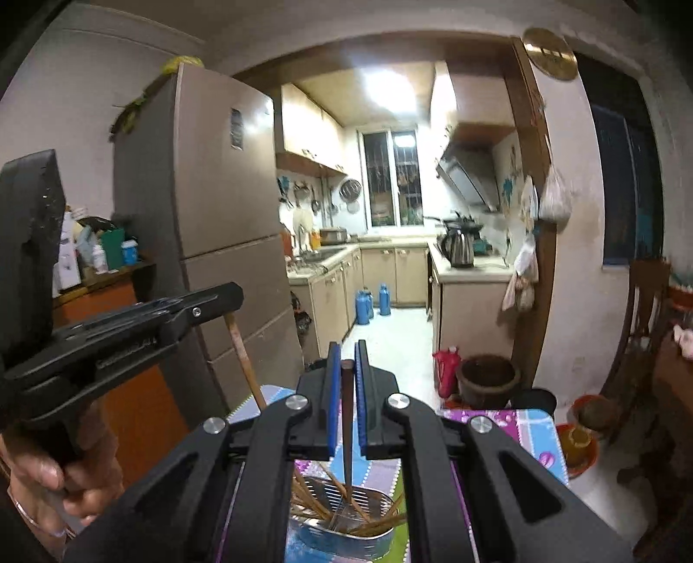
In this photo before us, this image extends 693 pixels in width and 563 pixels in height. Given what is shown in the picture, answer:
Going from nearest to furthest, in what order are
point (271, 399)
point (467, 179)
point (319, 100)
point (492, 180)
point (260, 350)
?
point (271, 399) → point (260, 350) → point (492, 180) → point (467, 179) → point (319, 100)

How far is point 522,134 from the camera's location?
40.59 inches

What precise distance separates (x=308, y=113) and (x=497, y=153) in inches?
63.58

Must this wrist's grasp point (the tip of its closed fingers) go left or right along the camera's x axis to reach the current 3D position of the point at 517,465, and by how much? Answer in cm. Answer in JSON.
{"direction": "right", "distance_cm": 4.4}

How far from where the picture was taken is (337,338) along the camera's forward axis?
2.23 m

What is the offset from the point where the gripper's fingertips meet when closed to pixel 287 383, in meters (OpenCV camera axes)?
(-0.305, 0.451, 1.125)

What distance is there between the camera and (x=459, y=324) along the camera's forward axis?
151.6 cm

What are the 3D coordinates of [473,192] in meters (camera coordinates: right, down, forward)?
(1.089, -0.821, 2.033)

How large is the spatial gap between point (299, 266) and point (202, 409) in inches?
51.37

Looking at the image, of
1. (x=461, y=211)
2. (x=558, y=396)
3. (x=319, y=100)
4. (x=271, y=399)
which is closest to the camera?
(x=271, y=399)

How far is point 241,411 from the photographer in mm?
596

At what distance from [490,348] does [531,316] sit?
1.258ft

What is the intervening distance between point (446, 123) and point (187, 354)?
2.03 m

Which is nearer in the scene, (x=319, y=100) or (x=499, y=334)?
(x=499, y=334)

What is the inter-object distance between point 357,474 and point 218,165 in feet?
3.25

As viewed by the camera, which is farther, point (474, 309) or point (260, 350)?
point (474, 309)

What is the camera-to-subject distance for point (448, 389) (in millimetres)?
1539

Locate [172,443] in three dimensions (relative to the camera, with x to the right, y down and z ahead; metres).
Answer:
(-0.741, 0.661, 0.788)

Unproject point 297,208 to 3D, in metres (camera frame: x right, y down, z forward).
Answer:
(-0.532, -0.814, 2.672)

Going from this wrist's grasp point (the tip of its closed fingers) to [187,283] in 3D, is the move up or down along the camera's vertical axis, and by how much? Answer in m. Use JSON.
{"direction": "up", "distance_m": 0.045}

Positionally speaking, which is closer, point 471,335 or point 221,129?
point 221,129

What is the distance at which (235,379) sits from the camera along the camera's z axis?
0.90 metres

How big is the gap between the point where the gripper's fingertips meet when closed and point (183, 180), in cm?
82.3

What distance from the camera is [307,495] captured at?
270 mm

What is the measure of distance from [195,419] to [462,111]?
2.10 meters

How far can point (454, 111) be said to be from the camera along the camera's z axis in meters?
1.21

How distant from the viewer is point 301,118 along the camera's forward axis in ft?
6.06
